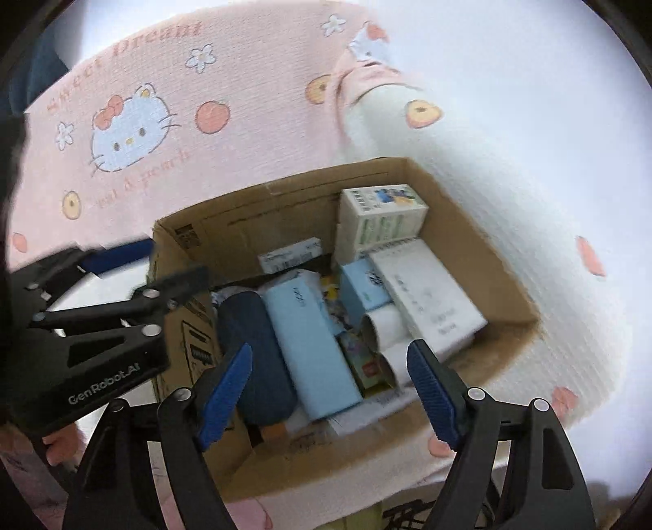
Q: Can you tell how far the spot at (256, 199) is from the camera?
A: 0.220 m
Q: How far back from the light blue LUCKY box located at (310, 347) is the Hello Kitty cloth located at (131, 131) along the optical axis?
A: 0.052 m
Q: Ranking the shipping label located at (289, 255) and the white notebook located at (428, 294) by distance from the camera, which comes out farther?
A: the shipping label
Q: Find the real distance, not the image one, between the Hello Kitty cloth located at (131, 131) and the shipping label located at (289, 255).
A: 0.346 m
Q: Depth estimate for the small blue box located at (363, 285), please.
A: 0.221 m
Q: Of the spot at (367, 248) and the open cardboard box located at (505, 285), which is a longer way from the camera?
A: the spot at (367, 248)
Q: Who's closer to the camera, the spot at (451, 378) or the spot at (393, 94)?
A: the spot at (451, 378)
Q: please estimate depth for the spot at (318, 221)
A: 0.262 m
